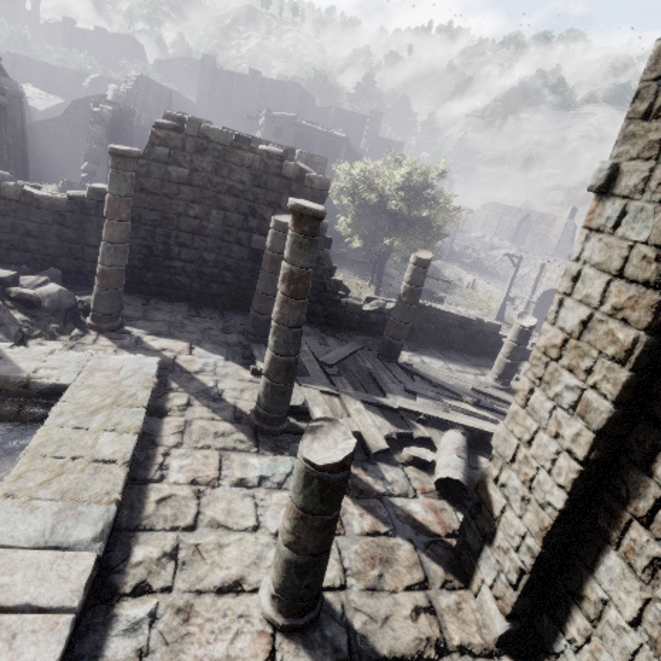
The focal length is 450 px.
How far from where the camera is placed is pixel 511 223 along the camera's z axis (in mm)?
56282

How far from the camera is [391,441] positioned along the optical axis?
893 cm

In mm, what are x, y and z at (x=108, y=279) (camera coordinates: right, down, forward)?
(-4818, -1124, 9975)

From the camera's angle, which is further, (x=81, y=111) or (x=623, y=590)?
(x=81, y=111)

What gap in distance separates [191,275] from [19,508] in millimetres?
8692

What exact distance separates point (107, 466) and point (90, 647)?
81.9 inches

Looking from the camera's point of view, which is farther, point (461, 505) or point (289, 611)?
point (461, 505)

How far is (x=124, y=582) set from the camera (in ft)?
16.2

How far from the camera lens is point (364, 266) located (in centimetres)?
3595

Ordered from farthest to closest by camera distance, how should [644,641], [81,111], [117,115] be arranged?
[81,111] > [117,115] > [644,641]

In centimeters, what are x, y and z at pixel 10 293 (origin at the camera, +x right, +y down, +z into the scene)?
(-675, -79, 974)

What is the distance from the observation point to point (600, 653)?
14.4 feet

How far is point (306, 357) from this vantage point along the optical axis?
441 inches

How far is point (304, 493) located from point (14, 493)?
3378mm

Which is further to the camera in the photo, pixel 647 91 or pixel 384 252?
pixel 384 252

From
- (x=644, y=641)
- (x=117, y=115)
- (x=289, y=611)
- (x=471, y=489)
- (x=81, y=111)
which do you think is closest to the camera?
(x=644, y=641)

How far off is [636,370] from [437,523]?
4096 mm

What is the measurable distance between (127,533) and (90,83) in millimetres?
51812

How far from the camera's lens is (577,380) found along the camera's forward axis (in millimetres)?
4620

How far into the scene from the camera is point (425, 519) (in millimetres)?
7049

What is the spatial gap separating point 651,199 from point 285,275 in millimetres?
4863

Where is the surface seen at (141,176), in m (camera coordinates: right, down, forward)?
(-4.90, -4.00, 11.82)

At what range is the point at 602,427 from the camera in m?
4.29
